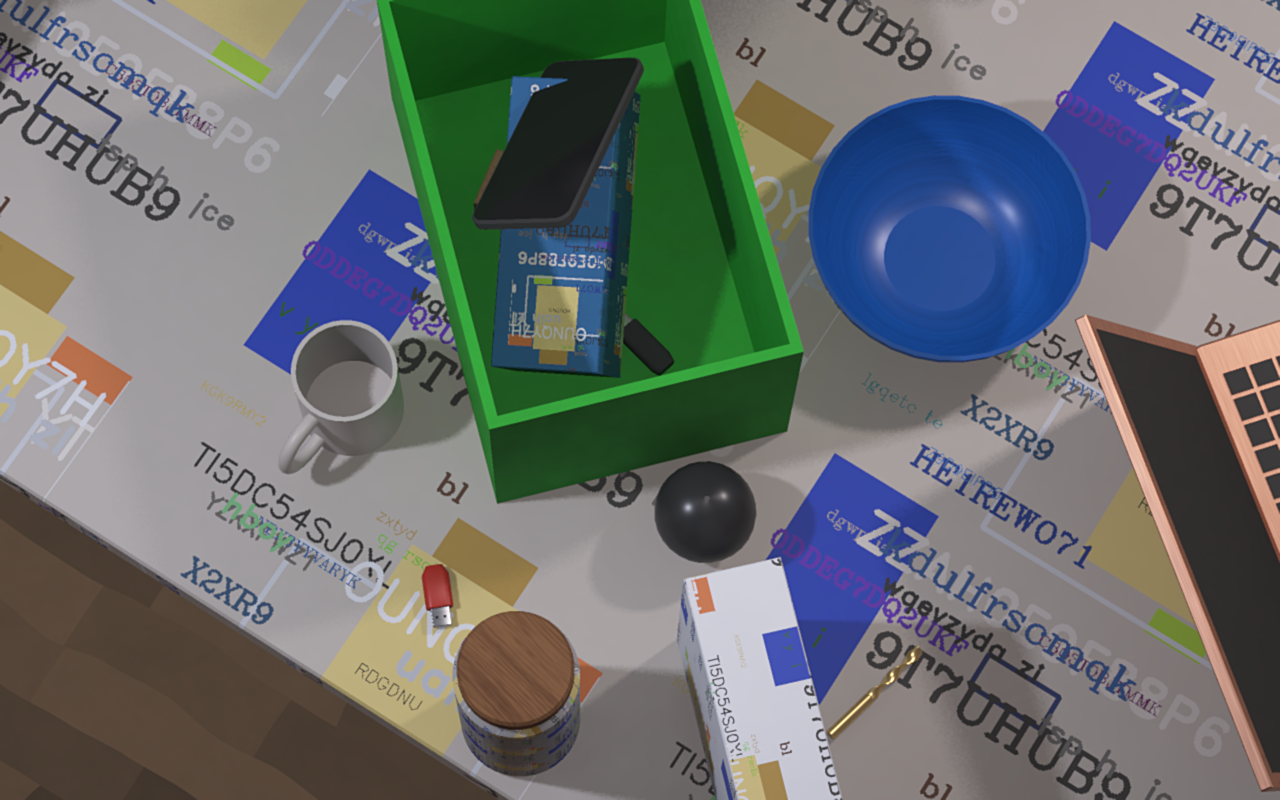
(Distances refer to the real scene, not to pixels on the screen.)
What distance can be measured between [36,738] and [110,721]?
0.208 ft

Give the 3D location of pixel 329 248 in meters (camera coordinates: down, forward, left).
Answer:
(-0.103, 2.128, 0.211)

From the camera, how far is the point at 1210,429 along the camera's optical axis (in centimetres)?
205.0

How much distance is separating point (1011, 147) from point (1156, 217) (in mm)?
116

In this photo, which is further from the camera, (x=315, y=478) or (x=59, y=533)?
(x=59, y=533)

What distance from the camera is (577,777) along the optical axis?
6.633 feet

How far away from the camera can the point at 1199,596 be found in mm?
1891

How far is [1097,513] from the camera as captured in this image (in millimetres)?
2080

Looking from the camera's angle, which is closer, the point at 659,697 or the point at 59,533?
the point at 659,697

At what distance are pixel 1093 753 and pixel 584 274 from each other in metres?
0.453

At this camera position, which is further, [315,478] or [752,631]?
[315,478]

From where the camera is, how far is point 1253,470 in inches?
81.82

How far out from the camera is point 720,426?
2.040 metres

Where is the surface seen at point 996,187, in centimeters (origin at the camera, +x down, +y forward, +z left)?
(-14.5, 213.3, -24.3)

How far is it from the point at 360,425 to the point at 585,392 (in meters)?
0.163

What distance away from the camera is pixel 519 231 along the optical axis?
2032 mm

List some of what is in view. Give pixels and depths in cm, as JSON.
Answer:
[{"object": "mug", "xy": [343, 393], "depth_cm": 209.3}, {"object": "ball", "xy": [705, 512], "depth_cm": 200.8}]

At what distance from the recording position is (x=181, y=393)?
2.095 meters
